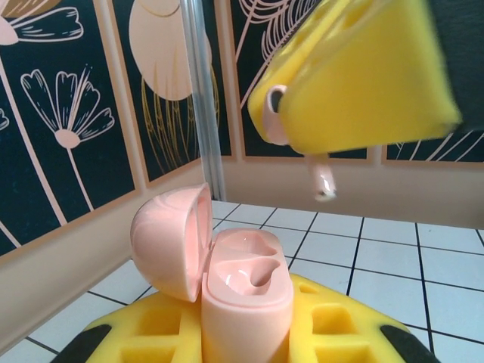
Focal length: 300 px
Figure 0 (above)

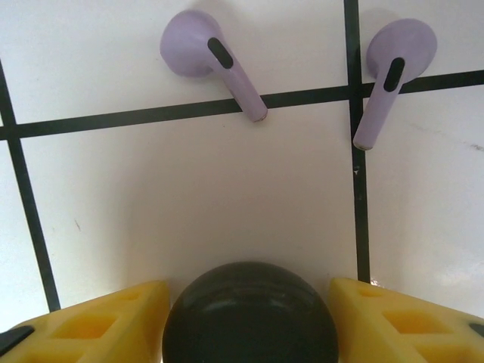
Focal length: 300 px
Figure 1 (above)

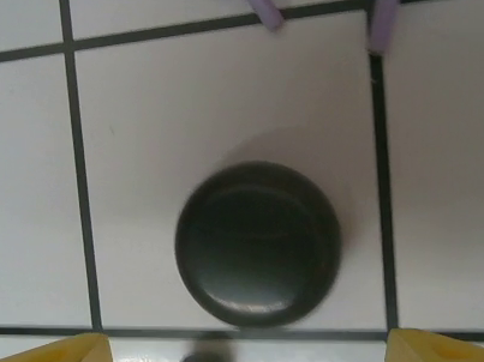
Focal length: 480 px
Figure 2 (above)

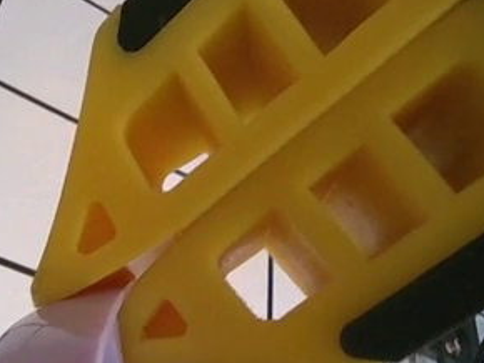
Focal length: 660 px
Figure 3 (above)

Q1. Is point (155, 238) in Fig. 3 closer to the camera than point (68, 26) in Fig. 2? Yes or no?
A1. yes

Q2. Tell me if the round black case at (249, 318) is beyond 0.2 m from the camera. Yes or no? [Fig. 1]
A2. no

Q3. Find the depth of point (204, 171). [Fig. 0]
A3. approx. 0.860 m

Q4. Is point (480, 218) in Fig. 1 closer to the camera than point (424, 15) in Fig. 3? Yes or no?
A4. no

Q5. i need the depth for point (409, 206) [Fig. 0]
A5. approx. 0.673 m

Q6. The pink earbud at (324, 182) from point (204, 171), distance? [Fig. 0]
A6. approx. 0.792 m

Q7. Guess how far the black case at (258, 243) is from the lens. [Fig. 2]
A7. approx. 0.137 m

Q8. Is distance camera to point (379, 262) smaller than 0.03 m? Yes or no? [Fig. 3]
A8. no

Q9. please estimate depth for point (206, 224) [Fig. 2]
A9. approx. 0.139 m

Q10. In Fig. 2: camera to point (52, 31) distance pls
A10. approx. 0.161 m

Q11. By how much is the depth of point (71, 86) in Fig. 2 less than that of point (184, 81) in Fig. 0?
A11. 0.594 m

